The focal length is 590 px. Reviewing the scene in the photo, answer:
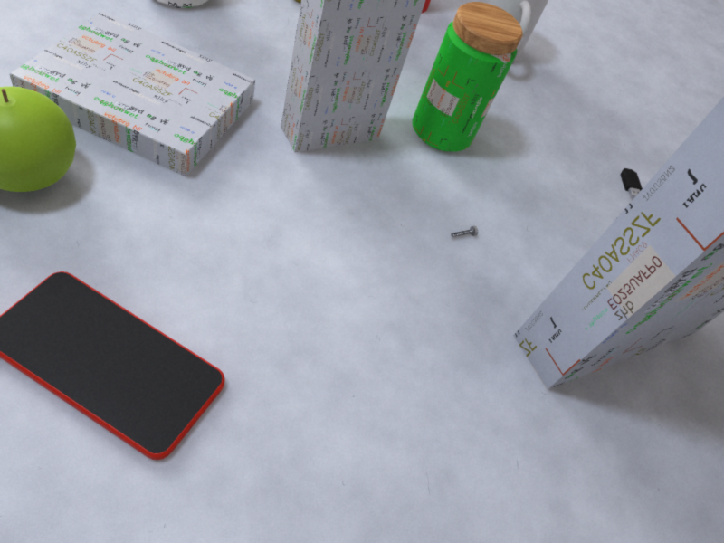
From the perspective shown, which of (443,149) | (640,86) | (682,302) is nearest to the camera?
(682,302)

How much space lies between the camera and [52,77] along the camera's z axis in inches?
20.52

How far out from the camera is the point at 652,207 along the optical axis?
36.2 cm

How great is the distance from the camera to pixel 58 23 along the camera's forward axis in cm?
60.8

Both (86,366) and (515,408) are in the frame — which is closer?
(86,366)

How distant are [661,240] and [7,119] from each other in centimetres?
45.2

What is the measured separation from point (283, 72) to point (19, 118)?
295 mm

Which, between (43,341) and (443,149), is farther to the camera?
(443,149)

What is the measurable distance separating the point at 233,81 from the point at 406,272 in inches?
10.01

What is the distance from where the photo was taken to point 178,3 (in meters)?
0.66

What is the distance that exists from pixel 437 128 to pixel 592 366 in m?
0.28

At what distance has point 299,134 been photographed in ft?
1.84

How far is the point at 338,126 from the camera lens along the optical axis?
1.889ft

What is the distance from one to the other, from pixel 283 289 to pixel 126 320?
0.12m

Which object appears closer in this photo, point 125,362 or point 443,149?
point 125,362

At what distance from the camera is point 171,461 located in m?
0.38

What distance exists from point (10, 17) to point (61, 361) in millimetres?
405

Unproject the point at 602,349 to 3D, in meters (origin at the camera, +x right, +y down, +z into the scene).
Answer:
(0.181, 0.059, 0.445)

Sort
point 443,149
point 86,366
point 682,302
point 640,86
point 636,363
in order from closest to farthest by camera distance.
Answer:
point 86,366 < point 682,302 < point 636,363 < point 443,149 < point 640,86

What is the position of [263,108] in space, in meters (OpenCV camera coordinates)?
(-0.101, -0.168, 0.607)

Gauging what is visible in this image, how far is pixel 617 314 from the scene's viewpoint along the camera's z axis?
0.40 meters

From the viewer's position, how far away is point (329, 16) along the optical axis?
46.8 cm

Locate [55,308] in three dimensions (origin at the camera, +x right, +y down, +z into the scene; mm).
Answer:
(-217, 26, 417)
